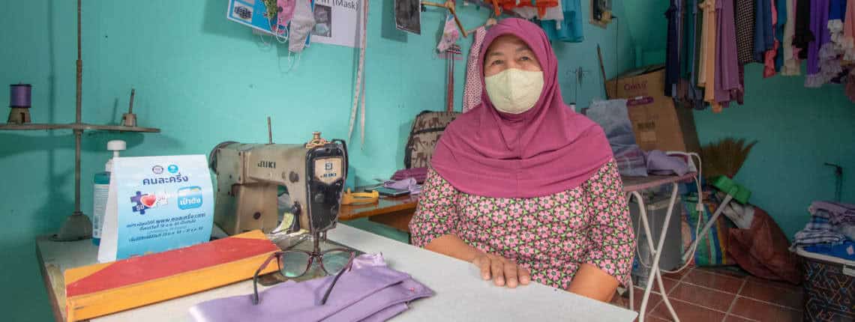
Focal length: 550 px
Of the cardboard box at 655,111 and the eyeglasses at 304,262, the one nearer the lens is the eyeglasses.
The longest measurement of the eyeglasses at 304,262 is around 16.2 cm.
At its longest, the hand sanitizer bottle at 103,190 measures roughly 17.9 cm.
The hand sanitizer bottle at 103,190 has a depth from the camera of 93.2 cm.
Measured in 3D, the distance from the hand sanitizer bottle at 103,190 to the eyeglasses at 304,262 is 38.4 cm.
